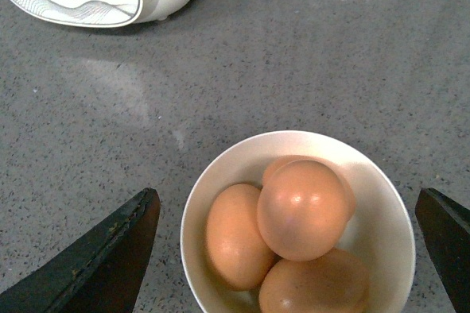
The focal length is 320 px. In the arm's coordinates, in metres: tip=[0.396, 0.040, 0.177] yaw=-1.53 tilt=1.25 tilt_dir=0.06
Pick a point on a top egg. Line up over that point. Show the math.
Top egg: at (304, 210)
Spot straight below the gripper: (278, 258)
Gap right in the image ~ 0.011 m
Gap up in the image ~ 0.012 m
Image right, in the arm's axes = (cos(yaw), sin(yaw)) = (cos(-1.53), sin(-1.53)) = (0.041, -0.999)
Image up, in the arm's axes = (-sin(yaw), cos(yaw)) = (0.999, 0.041)
Move = gap right * image right + gap up * image up = 0.011 * (0.041, -0.999) + 0.012 * (0.999, 0.041) = (0.012, -0.010) m
New position = tip + move = (0.396, 0.040) + (0.012, -0.010) = (0.408, 0.030) m
Distance to move = sqrt(0.012**2 + (-0.010)**2) = 0.016 m
Lined up before moving (within 0.02 m)? 0.016 < 0.02, so yes
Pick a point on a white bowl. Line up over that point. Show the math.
White bowl: at (394, 229)
Spot straight below the gripper: (278, 258)
Gap right in the image ~ 0.061 m
Gap up in the image ~ 0.020 m
Image right, in the arm's axes = (cos(yaw), sin(yaw)) = (cos(-1.53), sin(-1.53)) = (0.041, -0.999)
Image up, in the arm's axes = (-sin(yaw), cos(yaw)) = (0.999, 0.041)
Move = gap right * image right + gap up * image up = 0.061 * (0.041, -0.999) + 0.020 * (0.999, 0.041) = (0.022, -0.060) m
New position = tip + move = (0.396, 0.040) + (0.022, -0.060) = (0.418, -0.020) m
Distance to move = sqrt(0.022**2 + (-0.060)**2) = 0.064 m
Lined up before moving (within 0.02 m)? 0.064 >= 0.02, so no
